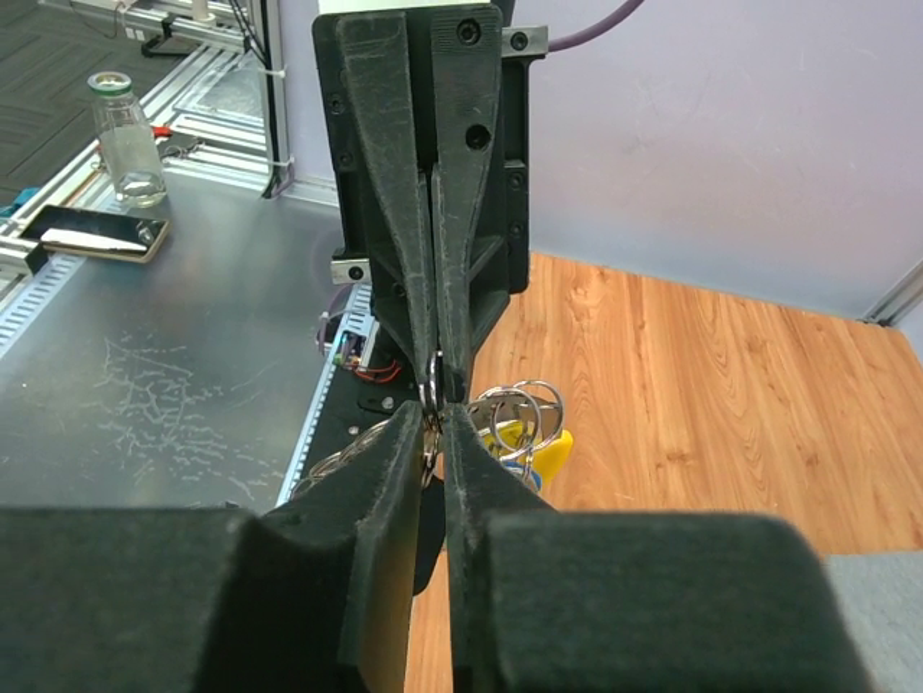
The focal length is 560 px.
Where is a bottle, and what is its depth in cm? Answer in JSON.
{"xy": [123, 129], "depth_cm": 72.5}
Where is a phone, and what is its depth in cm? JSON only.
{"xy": [81, 231], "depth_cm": 72.8}
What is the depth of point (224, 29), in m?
1.14
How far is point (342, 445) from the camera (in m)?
0.60
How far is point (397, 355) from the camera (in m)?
0.68
